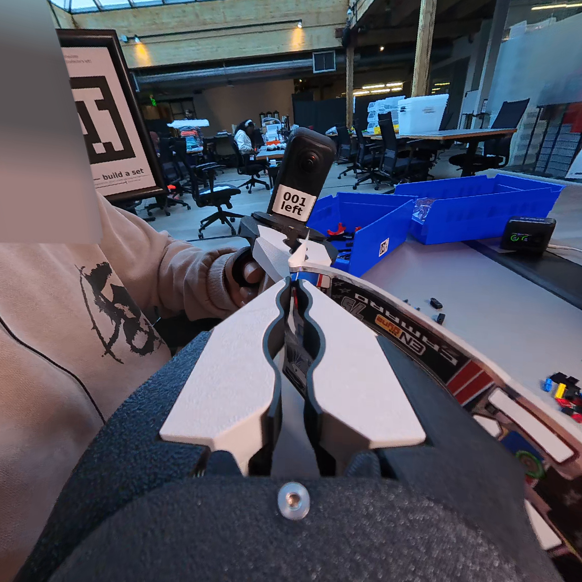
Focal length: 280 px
Along the viewing direction, how far away is the surface at (187, 325)?
1. 87 mm 2. 249 mm 3. 419 mm 4. 147 mm
Answer: 3. 419 mm
Between the surface at (527, 355) and the surface at (508, 92), how far is it?
1. 8829 mm 2. 6286 mm
Answer: 2. 6286 mm
Tell which is farther away: the surface at (132, 217) or the surface at (508, 92).
1. the surface at (508, 92) 2. the surface at (132, 217)
Answer: 1. the surface at (508, 92)
Find the distance between the surface at (39, 276) and the surface at (66, 309).
1. 21 mm 2. 34 mm
Answer: 2. 34 mm
Please determine whether the surface at (39, 276) is closer to the camera than the surface at (527, 355).
1. Yes 2. No
Answer: 1. Yes
How far off is the surface at (132, 217) from the surface at (187, 325)?
1. 318 mm 2. 96 mm 3. 174 mm 4. 53 mm
Answer: 3. 174 mm
the depth at the surface at (330, 268)?
1. 153 mm 2. 216 mm
Answer: 1. 153 mm
